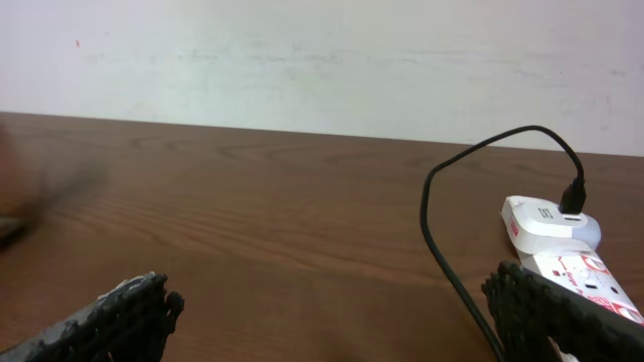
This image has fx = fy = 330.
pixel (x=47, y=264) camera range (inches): 13.7
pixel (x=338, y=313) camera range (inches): 11.2
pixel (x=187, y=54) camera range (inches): 24.0
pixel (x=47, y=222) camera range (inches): 16.4
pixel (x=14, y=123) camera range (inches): 29.8
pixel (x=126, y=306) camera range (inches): 3.0
